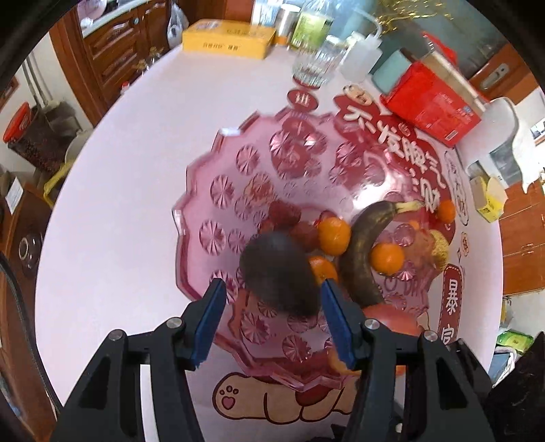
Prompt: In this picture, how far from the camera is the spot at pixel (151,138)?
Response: 22.8 centimeters or so.

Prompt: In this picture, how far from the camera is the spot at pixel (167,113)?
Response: 24.2 centimeters or so.

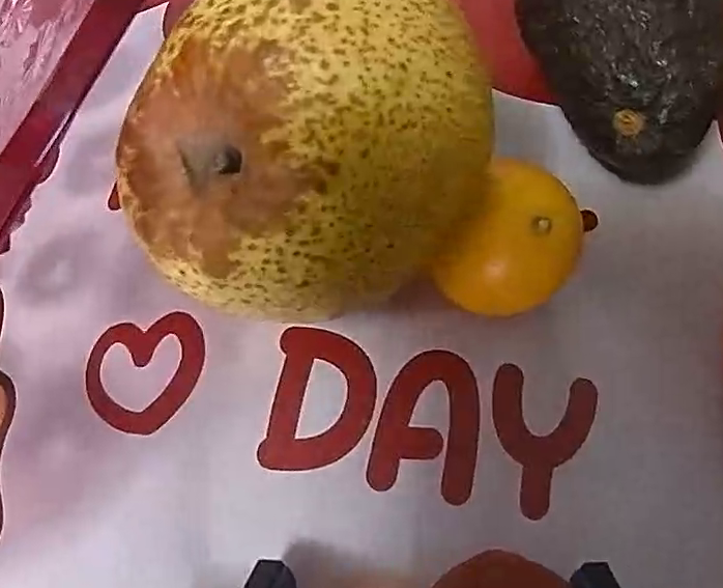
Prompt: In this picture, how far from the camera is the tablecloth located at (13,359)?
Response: 14.7 centimeters or so.

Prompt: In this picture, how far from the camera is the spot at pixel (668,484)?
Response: 12.3 centimeters or so.

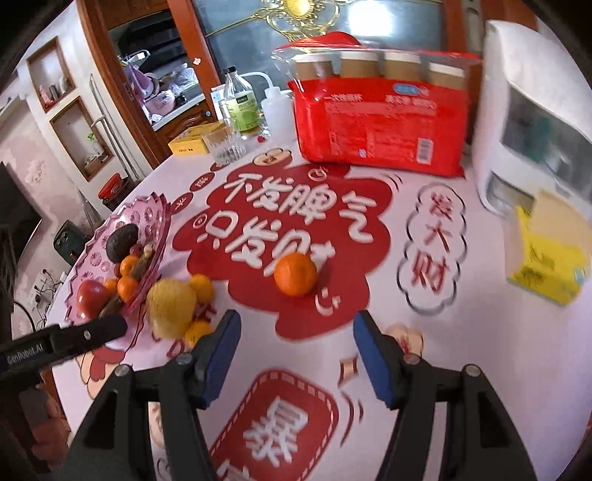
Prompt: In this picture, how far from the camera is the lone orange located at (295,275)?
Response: 21.9 centimeters or so.

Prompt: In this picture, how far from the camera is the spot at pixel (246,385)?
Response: 19.8 centimeters or so.

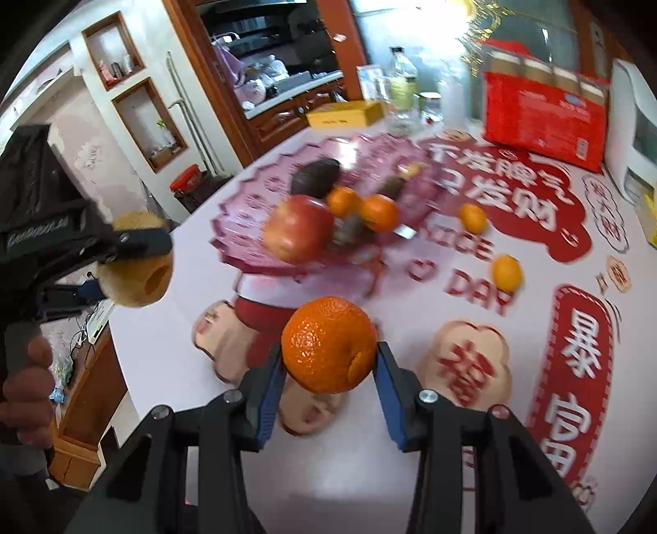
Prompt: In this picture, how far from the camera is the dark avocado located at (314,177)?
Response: 30.5 centimeters or so.

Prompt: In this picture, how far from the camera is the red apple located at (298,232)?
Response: 21.1 centimeters or so.

